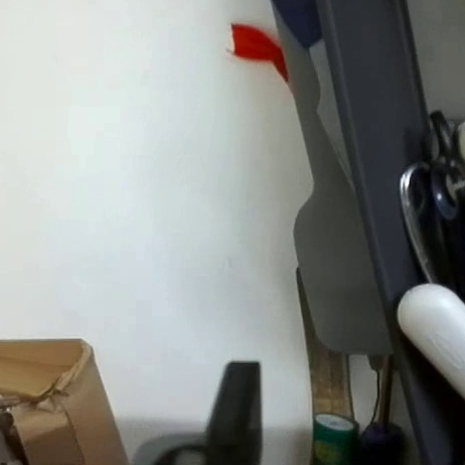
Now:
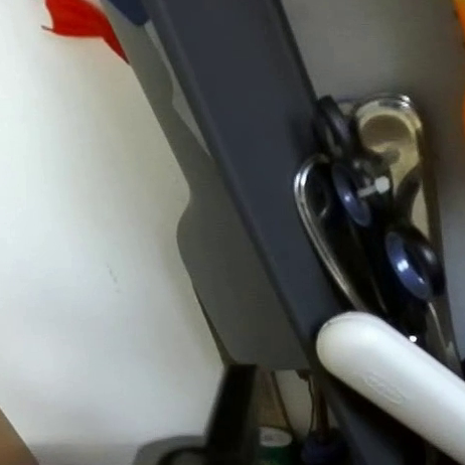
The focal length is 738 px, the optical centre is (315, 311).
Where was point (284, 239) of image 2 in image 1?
[386, 219]
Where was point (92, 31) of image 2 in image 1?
[265, 56]
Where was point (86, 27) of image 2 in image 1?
[261, 52]
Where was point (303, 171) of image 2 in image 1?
[409, 171]
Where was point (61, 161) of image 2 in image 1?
[213, 158]
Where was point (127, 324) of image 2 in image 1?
[231, 308]
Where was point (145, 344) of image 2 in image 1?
[243, 328]
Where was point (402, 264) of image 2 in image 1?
out of view
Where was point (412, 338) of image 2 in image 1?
out of view
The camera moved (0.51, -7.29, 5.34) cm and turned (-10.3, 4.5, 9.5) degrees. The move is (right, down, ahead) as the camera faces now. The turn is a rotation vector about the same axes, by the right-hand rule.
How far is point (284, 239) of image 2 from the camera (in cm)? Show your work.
In image 1: (386, 219)
Lens distortion: small
Corrected for the turn = (386, 219) rotated by (10.3, -4.5, -9.5) degrees = (302, 75)
Parallax in y = 75 - 239 = -164 px
Pixels from centre = 75 - 311 = -236 px
Depth = (focal length × move down - pixels from centre × move ahead) / parallax = (738 × (-7.29) - (-236) × 5.34) / (-164) = (-5380.02 - (-1260.24)) / (-164) = -4119.78 / (-164) = 25.1 cm
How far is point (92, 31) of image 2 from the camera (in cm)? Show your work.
In image 1: (265, 56)
Lens distortion: small
Corrected for the turn = (265, 56) rotated by (10.3, -4.5, -9.5) degrees = (143, -89)
Parallax in y = -89 - 31 = -120 px
Pixels from centre = -89 - 311 = -400 px
Depth = (focal length × move down - pixels from centre × move ahead) / parallax = (738 × (-7.29) - (-400) × 5.34) / (-120) = (-5380.02 - (-2136)) / (-120) = -3244.02 / (-120) = 27.0 cm
